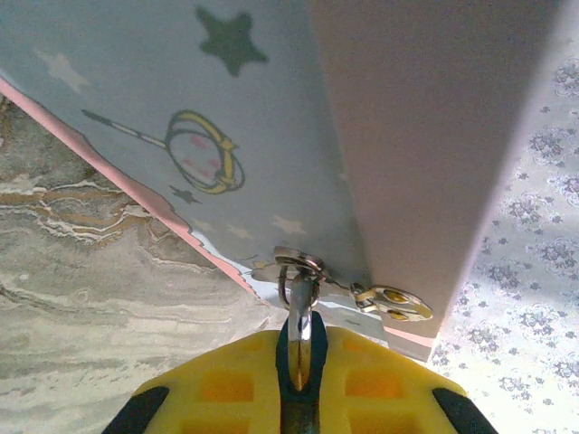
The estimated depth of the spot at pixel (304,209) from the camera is 73 millimeters.
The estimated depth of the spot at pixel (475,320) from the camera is 621 millimeters.
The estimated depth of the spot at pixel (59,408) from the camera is 100 millimeters.
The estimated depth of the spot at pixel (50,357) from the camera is 93 millimeters.
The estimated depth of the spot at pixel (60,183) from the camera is 83 millimeters.
